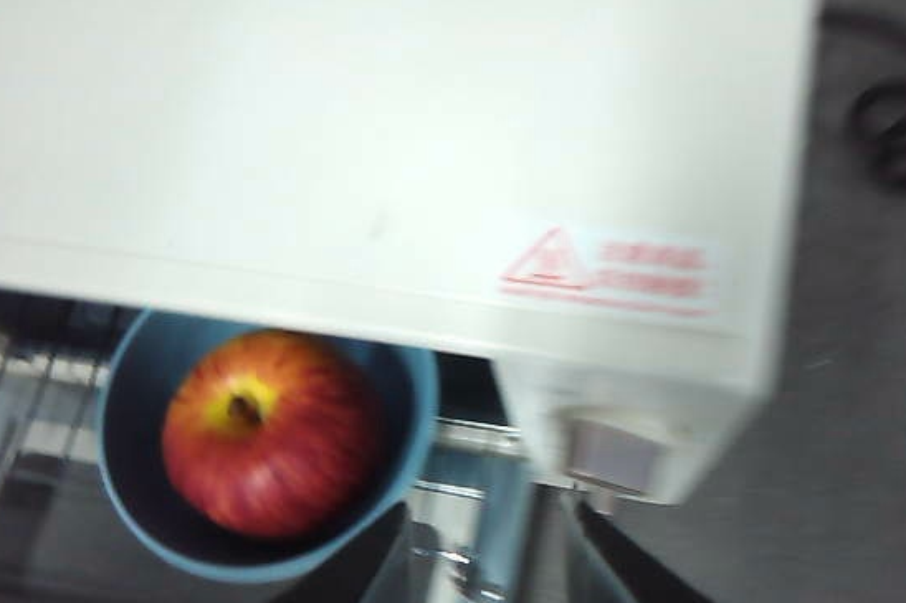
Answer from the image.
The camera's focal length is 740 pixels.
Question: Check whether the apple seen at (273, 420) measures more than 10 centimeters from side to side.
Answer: no

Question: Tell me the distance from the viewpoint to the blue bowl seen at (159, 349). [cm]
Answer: 27.4 centimeters

